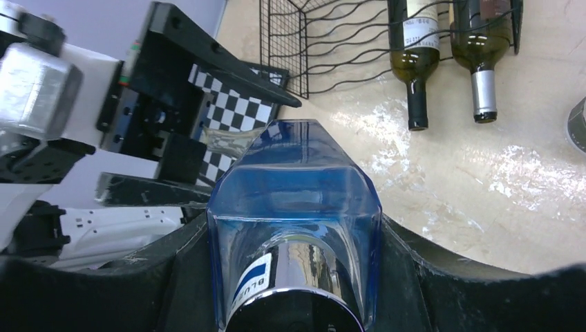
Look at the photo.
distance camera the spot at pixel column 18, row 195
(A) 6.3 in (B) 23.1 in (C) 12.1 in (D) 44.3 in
(C)
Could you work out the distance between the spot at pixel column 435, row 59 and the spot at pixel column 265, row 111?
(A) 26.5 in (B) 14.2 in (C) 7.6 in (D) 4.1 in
(B)
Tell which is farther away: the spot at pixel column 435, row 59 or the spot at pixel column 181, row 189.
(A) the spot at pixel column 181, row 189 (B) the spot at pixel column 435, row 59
(B)
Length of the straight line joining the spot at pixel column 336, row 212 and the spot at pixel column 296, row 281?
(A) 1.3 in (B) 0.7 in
(A)
